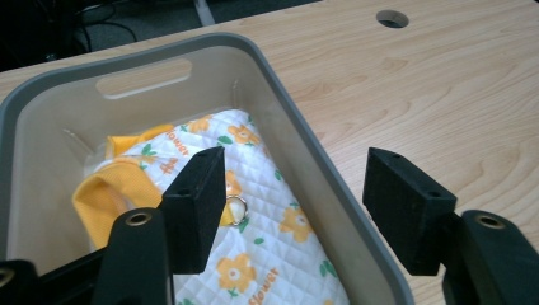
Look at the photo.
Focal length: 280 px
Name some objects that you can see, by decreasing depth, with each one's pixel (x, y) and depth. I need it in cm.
1. yellow fabric strap: [116, 145]; 25.2 cm
2. gray plastic bin: [55, 126]; 23.4 cm
3. white floral quilted cloth: [275, 256]; 19.7 cm
4. yellow fabric strap: [98, 201]; 19.5 cm
5. metal ring: [139, 219]; 8.4 cm

